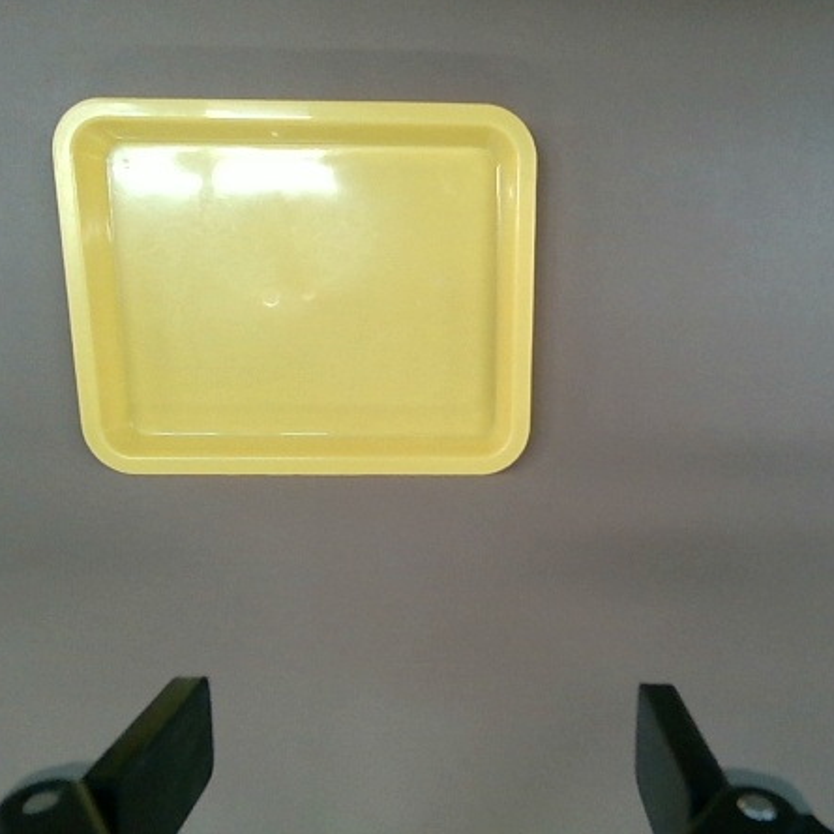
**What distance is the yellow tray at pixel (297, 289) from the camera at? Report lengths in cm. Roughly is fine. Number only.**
55

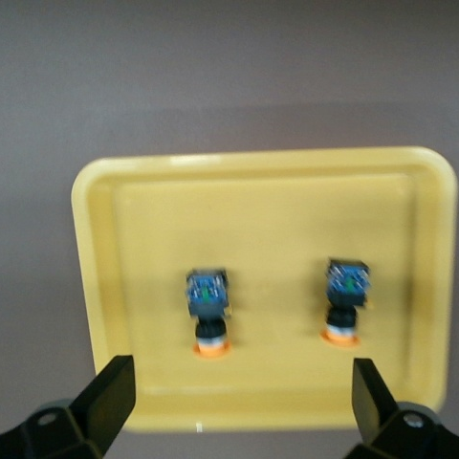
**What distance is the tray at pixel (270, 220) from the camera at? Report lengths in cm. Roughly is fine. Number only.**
35

